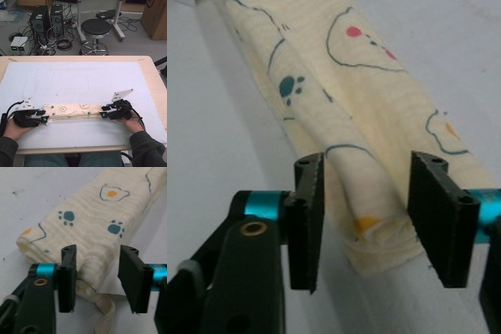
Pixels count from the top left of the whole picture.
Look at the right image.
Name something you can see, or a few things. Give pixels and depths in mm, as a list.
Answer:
- cloth [355, 84]: 155 mm

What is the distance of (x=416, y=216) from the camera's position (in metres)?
0.087

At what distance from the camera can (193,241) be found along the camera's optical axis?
0.133 metres

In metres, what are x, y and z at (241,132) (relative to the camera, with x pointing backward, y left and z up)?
(-0.161, 0.049, 0.018)

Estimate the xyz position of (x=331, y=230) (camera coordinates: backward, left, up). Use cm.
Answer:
(-11.9, 0.1, -2.5)

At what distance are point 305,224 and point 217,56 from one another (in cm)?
17.1

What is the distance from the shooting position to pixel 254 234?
65 millimetres

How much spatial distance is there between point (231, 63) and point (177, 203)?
0.317ft

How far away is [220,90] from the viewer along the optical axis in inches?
7.11

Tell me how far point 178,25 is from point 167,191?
0.144 metres

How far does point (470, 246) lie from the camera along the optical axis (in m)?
0.068

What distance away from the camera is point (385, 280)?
0.369 ft

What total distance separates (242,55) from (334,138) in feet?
0.394

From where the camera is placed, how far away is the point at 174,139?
0.167 meters

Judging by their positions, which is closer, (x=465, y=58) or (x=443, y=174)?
(x=443, y=174)

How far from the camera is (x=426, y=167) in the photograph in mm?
84

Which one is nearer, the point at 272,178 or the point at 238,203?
the point at 238,203
